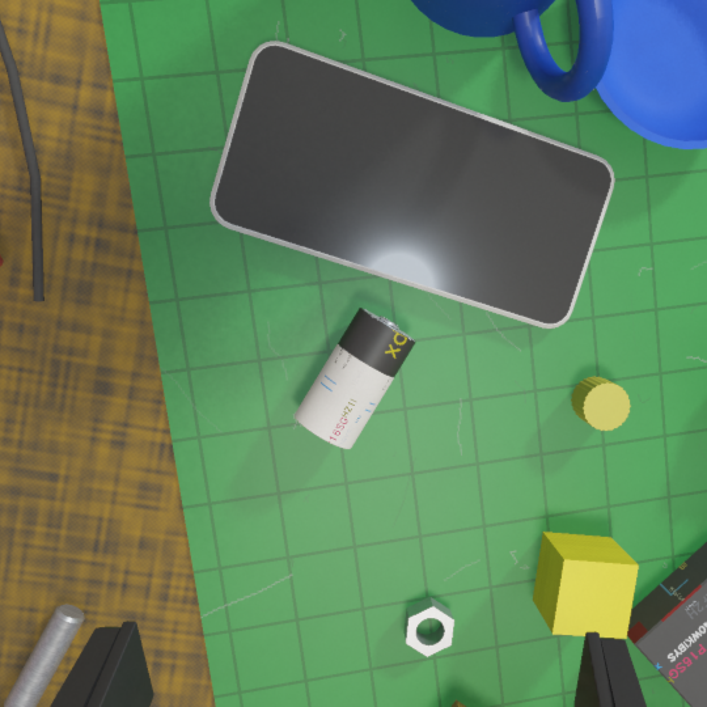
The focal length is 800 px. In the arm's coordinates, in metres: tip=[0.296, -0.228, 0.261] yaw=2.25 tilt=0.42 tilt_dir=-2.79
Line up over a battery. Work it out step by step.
Battery: pixel (354, 379)
Where the gripper would land: (338, 410)
Gap right in the image ≈ 0.006 m
Gap up in the image ≈ 0.012 m
Image right, in the arm's axes = (cos(yaw), sin(yaw)) = (cos(2.25), sin(2.25)) = (-0.628, 0.778)
Image up, in the arm's axes = (-sin(yaw), cos(yaw)) = (-0.778, -0.628)
Move = gap right × image right + gap up × image up = 0.006 × (-0.628, 0.778) + 0.012 × (-0.778, -0.628) = (-0.013, -0.003) m
Goal = tip + move = (0.296, -0.228) + (-0.013, -0.003) = (0.283, -0.231) m
Length of the move = √((-0.013)² + (-0.003)²) = 0.013 m
Lined up before the move (within 0.02 m)? 0.013 < 0.02, so yes
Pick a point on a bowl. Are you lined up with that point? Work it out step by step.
Bowl: pixel (699, 67)
Where the gripper would land: (338, 410)
Gap right in the image ≈ 0.146 m
Gap up in the image ≈ 0.138 m
Image right, in the arm's axes = (cos(yaw), sin(yaw)) = (cos(2.25), sin(2.25)) = (-0.628, 0.778)
Image up, in the arm's axes = (-sin(yaw), cos(yaw)) = (-0.778, -0.628)
Move = gap right × image right + gap up × image up = 0.146 × (-0.628, 0.778) + 0.138 × (-0.778, -0.628) = (-0.199, 0.027) m
Goal = tip + move = (0.296, -0.228) + (-0.199, 0.027) = (0.097, -0.201) m
Length of the move = √((-0.199)² + 0.027²) = 0.201 m
Lined up (within 0.02 m)? 0.201 ≥ 0.02, so no
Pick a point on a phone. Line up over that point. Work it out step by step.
Phone: pixel (409, 186)
Where the gripper would land: (338, 410)
Gap right in the image ≈ 0.027 m
Gap up in the image ≈ 0.086 m
Image right, in the arm's axes = (cos(yaw), sin(yaw)) = (cos(2.25), sin(2.25)) = (-0.628, 0.778)
Image up, in the arm's axes = (-sin(yaw), cos(yaw)) = (-0.778, -0.628)
Move = gap right × image right + gap up × image up = 0.027 × (-0.628, 0.778) + 0.086 × (-0.778, -0.628) = (-0.084, -0.033) m
Goal = tip + move = (0.296, -0.228) + (-0.084, -0.033) = (0.212, -0.261) m
Length of the move = √((-0.084)² + (-0.033)²) = 0.090 m
Lined up before the move (within 0.02 m)? 0.090 ≥ 0.02, so no
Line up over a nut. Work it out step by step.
Nut: pixel (428, 639)
Where the gripper would land: (338, 410)
Gap right in the image ≈ 0.040 m
Gap up in the image ≈ -0.105 m
Image right, in the arm's axes = (cos(yaw), sin(yaw)) = (cos(2.25), sin(2.25)) = (-0.628, 0.778)
Image up, in the arm's axes = (-sin(yaw), cos(yaw)) = (-0.778, -0.628)
Move = gap right × image right + gap up × image up = 0.040 × (-0.628, 0.778) + (-0.105) × (-0.778, -0.628) = (0.057, 0.097) m
Goal = tip + move = (0.296, -0.228) + (0.057, 0.097) = (0.353, -0.131) m
Length of the move = √(0.057² + 0.097²) = 0.113 m
Lined up before the move (within 0.02 m)? 0.113 ≥ 0.02, so no
